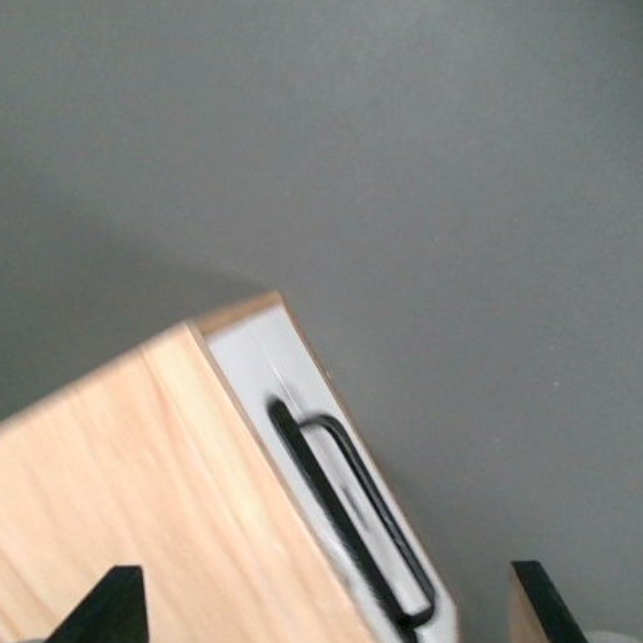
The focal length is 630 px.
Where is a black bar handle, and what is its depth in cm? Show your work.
Location: (290, 430)
Opposite edges: (304, 418), (423, 624)
Size in pixels = sqrt((423 - 304)^2 + (624 - 418)^2) = 238 px
Physical size ≈ 16.0 cm
Depth = focal length * physical size / size in pixels = 630 * 16.0 / 238 = 42.4 cm
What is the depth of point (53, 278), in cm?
55.9
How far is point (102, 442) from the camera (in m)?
0.358
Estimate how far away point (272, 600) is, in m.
0.367
